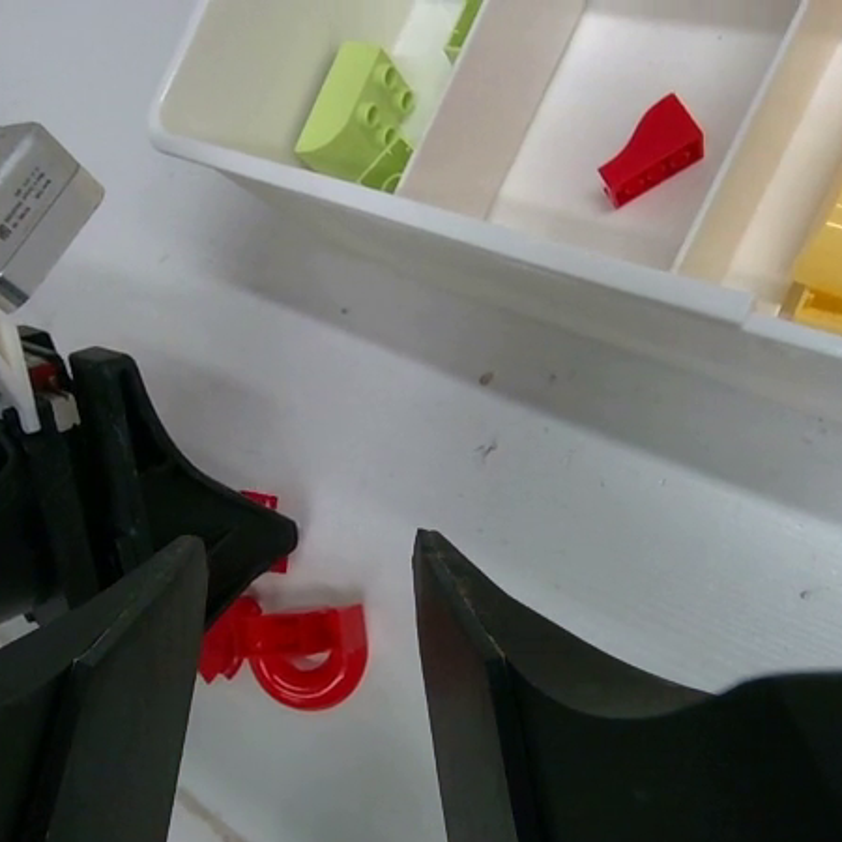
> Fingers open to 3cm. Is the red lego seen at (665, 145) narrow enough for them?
Yes.
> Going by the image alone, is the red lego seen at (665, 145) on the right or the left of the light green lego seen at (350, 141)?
right
